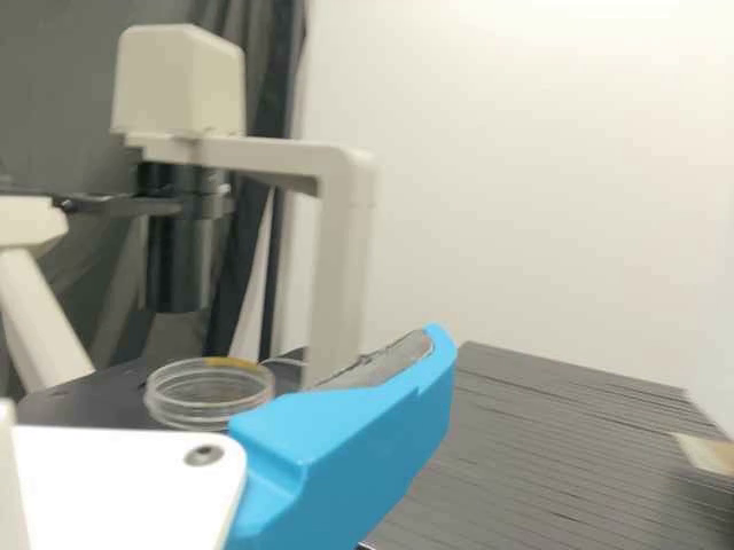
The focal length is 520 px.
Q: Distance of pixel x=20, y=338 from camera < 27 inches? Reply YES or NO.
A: YES
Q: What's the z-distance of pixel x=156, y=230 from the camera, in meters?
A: about 0.345 meters
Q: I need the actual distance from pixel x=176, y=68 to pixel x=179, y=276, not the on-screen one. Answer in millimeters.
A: about 134 millimeters
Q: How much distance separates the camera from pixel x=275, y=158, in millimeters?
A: about 307 millimeters
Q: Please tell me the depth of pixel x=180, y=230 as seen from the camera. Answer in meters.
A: about 0.347 meters
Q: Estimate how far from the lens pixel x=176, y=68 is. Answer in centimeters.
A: about 30.4 centimeters
